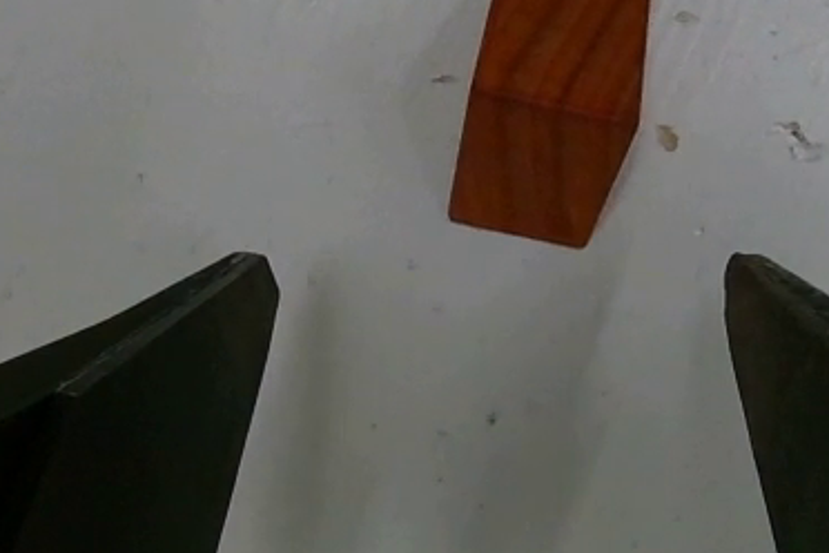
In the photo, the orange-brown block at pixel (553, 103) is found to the right of the gripper.
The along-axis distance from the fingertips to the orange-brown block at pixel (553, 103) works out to 2.1 centimetres.
